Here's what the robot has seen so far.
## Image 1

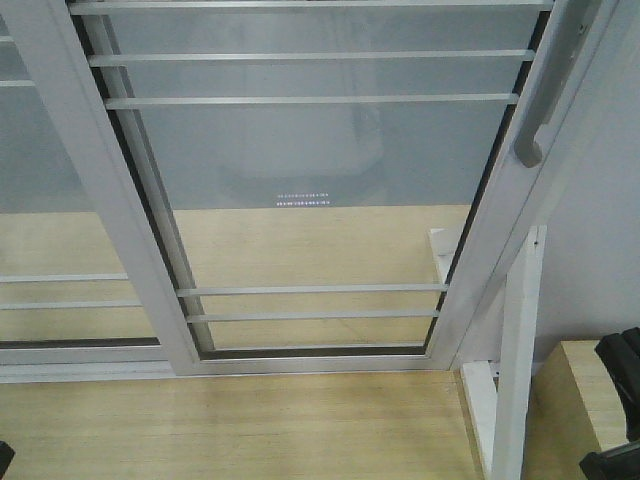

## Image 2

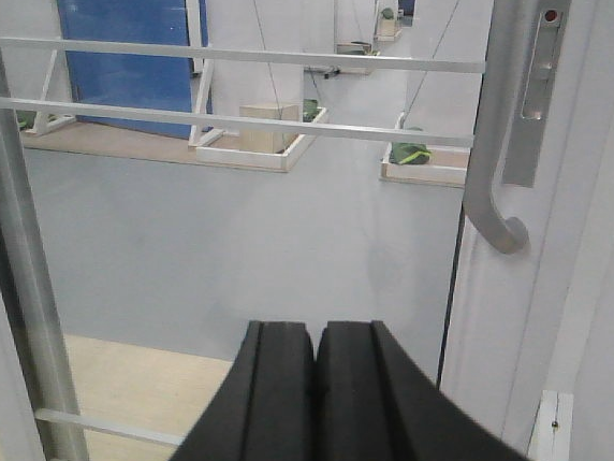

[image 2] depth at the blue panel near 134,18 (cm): 51.3
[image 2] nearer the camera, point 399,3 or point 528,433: point 399,3
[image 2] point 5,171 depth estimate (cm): 65.7
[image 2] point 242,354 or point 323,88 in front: point 242,354
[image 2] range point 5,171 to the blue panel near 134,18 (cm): 28.0
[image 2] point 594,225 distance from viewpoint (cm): 49.0
